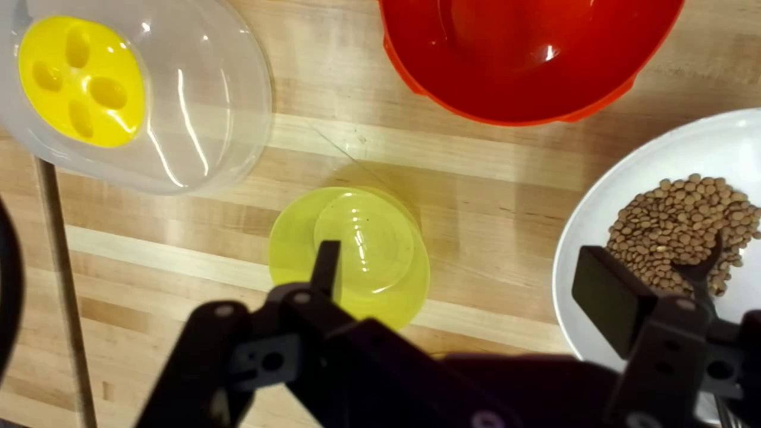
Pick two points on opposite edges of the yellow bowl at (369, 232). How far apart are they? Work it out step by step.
Physical size: about 12.1 cm
Edges: (277, 217), (429, 278)
Size in pixels = sqrt((429 - 277)^2 + (278 - 217)^2) = 164 px
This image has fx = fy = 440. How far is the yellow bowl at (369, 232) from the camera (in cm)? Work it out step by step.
Distance = focal length * physical size / size in pixels = 440 * 12.1 / 164 = 32.5 cm
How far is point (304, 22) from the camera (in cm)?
30.6
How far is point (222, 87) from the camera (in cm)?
33.4
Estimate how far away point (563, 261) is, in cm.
24.6
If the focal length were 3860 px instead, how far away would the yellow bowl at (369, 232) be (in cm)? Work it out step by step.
Distance = focal length * physical size / size in pixels = 3860 * 12.1 / 164 = 284.8 cm
